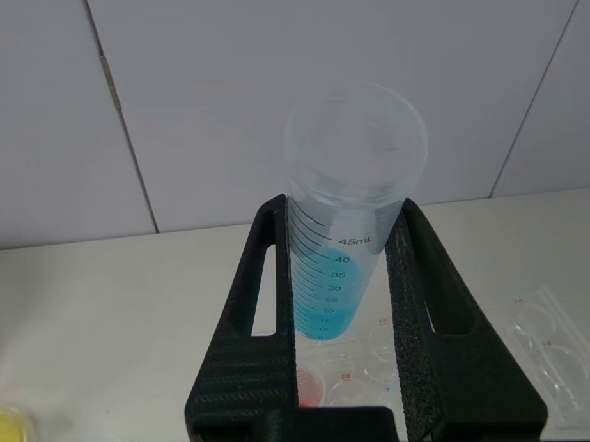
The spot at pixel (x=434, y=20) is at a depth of 13 in.
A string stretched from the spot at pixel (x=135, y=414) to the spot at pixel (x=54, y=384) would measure 3 in.
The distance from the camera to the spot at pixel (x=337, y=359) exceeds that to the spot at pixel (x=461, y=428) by 12 in.
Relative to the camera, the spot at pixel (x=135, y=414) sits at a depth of 13 in.
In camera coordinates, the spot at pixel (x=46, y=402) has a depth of 13 in.
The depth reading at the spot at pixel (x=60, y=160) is 15 in.
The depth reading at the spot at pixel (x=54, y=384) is 14 in.
